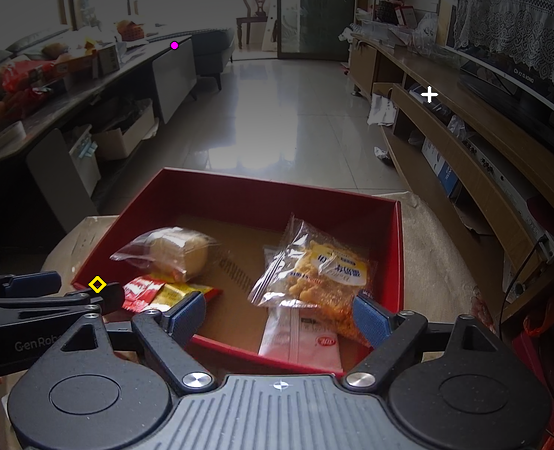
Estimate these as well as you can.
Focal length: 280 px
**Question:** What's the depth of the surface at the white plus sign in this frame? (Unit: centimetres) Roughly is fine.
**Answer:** 60

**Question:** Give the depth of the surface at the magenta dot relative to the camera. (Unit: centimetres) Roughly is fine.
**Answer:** 96

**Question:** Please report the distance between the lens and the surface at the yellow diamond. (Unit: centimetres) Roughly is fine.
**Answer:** 23

